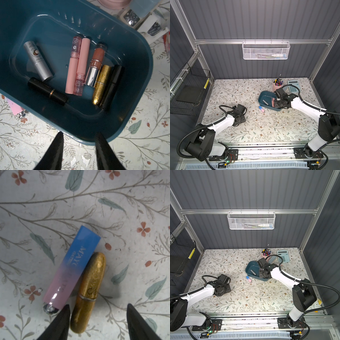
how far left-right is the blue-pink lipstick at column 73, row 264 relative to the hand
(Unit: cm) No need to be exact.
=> left: 2 centimeters
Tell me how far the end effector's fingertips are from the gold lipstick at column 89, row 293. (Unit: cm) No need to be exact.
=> 2 centimeters
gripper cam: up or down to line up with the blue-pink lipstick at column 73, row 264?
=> up
